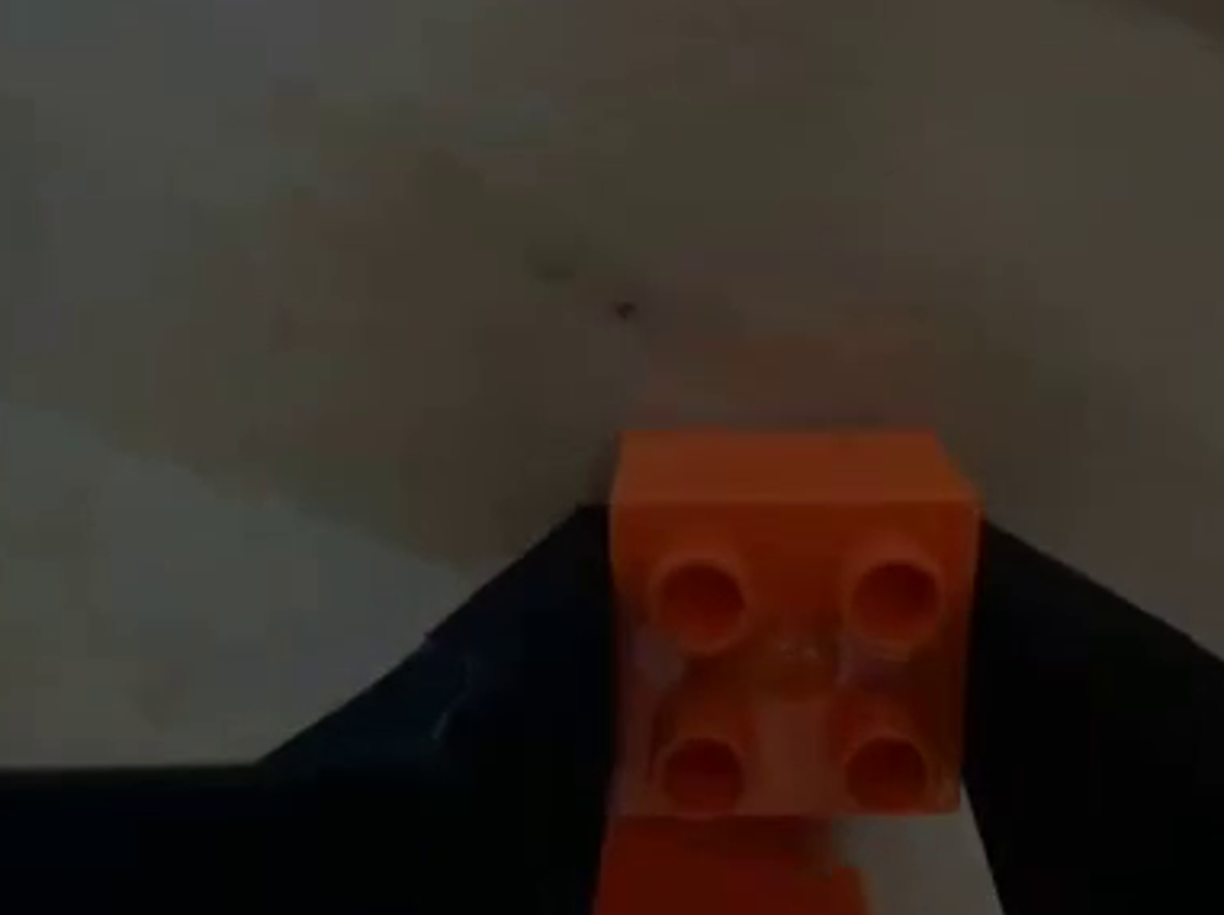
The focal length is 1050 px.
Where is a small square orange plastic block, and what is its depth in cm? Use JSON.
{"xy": [795, 537], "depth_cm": 8.8}
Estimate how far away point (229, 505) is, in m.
0.113
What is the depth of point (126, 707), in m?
0.120
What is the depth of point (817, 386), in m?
0.109
